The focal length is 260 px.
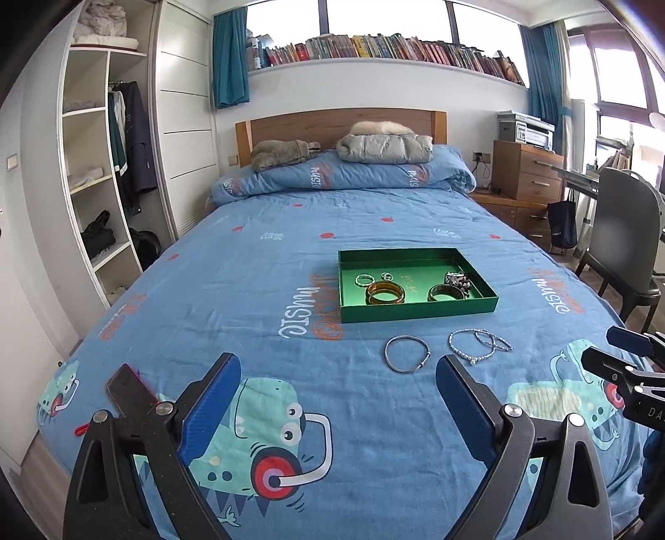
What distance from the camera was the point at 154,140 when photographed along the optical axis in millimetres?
1022

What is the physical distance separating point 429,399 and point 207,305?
468mm

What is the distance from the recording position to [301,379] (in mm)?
343

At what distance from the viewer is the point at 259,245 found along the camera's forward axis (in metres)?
0.760

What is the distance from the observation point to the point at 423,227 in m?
0.826

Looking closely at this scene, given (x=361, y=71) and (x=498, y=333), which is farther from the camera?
(x=361, y=71)

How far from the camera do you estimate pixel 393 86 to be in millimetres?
1433

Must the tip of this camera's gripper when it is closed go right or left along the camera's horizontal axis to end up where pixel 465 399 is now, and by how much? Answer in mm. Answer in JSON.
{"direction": "right", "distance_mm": 49}

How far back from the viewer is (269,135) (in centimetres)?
162.3

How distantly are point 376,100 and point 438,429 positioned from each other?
6.416 ft

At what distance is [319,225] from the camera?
34.12 inches

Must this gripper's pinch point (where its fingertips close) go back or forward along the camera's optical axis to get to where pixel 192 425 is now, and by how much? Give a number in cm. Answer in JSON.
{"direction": "back", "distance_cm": 6.6}

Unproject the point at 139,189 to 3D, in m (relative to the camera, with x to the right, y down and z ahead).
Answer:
(-1.074, -0.504, 1.001)

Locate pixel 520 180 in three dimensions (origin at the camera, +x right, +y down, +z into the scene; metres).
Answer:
(1.288, -0.730, 1.369)

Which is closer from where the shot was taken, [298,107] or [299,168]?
[299,168]

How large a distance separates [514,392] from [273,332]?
399mm

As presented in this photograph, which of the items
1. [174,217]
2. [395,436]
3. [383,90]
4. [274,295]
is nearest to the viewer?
[395,436]

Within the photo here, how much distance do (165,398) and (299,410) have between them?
0.227 meters

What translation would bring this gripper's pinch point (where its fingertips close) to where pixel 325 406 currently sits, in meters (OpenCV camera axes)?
(-0.017, 0.127, 0.176)

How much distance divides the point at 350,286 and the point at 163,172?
137.9 cm

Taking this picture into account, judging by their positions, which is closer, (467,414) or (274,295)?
(467,414)

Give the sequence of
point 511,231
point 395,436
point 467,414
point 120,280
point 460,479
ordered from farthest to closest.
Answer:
point 120,280 > point 511,231 > point 395,436 > point 460,479 > point 467,414

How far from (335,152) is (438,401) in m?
1.489

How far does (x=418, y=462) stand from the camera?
0.230m

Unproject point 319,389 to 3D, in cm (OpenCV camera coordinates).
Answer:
(-2.5, 14.6, 32.9)

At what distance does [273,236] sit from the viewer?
0.812m

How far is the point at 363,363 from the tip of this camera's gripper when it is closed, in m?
0.248
